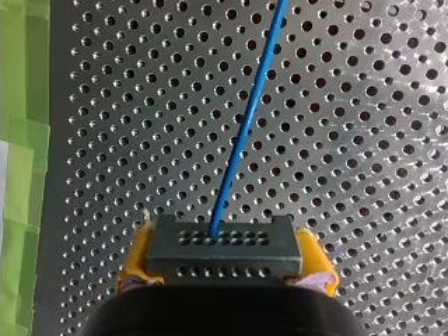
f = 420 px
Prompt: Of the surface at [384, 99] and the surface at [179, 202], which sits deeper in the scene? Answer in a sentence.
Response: The surface at [179, 202] lies farther out.

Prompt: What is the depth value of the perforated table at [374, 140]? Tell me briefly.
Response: Estimated at 347 millimeters.

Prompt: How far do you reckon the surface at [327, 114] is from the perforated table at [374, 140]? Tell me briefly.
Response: ~44 millimeters

